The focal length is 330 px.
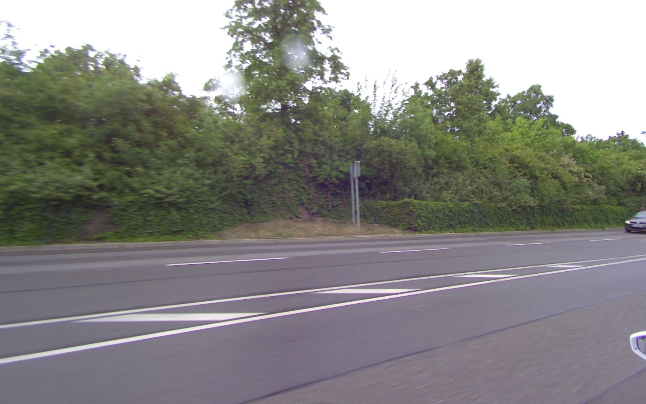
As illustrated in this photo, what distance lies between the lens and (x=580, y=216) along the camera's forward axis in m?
22.4

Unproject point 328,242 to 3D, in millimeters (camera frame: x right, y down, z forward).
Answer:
(112, 1302, 11834)

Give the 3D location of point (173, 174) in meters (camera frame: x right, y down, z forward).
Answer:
(-5.21, -0.97, 11.36)

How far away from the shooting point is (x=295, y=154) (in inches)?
587

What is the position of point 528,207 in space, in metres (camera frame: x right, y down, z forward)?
(12.25, 0.20, 20.00)

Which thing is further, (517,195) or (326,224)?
(517,195)

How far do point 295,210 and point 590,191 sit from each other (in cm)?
2180

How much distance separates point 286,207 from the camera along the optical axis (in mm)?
14948

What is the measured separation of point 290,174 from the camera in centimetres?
1507

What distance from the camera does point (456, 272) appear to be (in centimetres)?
720

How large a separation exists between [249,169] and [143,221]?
4.86 metres

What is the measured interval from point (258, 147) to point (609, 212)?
84.4ft

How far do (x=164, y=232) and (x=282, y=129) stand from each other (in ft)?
23.5

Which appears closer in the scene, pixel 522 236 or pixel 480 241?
pixel 480 241

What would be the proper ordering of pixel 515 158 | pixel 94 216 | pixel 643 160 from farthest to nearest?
pixel 643 160, pixel 515 158, pixel 94 216

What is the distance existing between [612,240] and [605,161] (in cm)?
1696

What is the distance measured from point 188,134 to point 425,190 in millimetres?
11510

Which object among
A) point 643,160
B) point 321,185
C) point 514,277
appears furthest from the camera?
point 643,160

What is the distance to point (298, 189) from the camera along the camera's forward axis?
15.3 metres

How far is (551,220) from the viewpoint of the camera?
2091 centimetres

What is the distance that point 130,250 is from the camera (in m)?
8.90

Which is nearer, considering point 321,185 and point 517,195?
point 321,185

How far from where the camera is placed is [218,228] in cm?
1227
